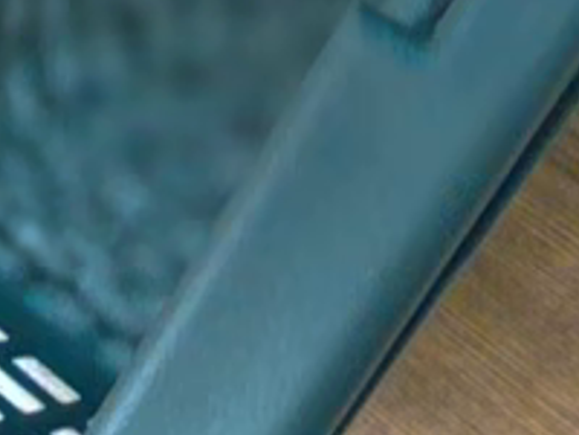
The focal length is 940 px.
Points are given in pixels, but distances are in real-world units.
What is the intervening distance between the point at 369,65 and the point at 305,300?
17 millimetres

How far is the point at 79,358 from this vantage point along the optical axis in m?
0.317

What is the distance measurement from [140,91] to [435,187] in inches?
10.48

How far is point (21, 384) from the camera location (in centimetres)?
29.7

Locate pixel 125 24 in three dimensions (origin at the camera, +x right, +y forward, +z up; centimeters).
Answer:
(-5.6, 32.8, 6.5)

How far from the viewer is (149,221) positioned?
32.1 cm

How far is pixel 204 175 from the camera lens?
1.039ft

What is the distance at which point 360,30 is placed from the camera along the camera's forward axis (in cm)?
7.0

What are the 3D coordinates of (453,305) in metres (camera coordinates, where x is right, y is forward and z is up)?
(0.058, 0.339, -0.032)

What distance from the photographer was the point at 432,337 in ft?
1.113

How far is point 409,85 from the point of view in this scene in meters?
0.069

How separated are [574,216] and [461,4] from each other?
278 millimetres

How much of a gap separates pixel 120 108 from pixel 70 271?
58 millimetres

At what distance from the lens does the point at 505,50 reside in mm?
69

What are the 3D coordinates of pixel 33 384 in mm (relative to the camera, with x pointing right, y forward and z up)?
(-84, 302, -55)

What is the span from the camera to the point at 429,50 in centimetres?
6.9
